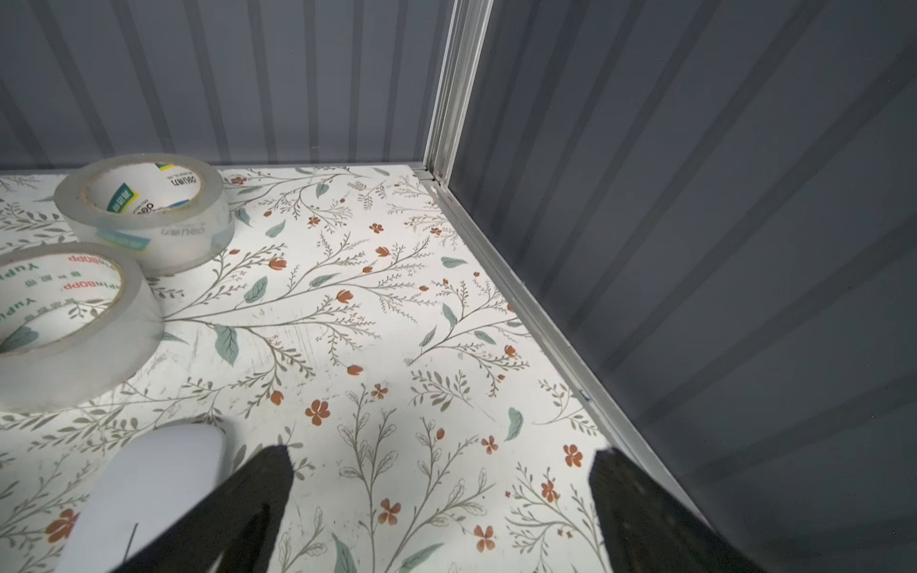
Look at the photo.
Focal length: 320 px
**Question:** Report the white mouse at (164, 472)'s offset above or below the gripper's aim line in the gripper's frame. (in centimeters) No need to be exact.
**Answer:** Down: 9 cm.

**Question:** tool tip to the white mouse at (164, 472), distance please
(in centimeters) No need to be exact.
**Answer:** Roughly 19 cm.

